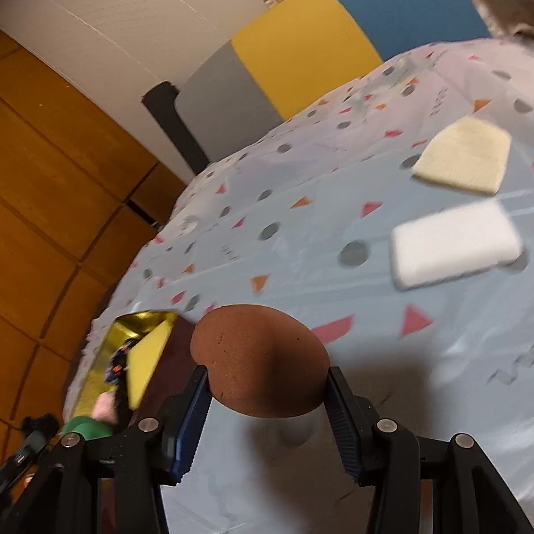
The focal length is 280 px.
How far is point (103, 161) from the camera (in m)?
1.098
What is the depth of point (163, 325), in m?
0.311
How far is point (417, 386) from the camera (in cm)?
14.2
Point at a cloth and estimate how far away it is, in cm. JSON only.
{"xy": [257, 243], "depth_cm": 35.0}
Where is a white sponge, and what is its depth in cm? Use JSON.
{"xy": [474, 237], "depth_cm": 14.4}
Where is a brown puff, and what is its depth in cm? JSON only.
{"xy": [267, 363], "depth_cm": 10.1}
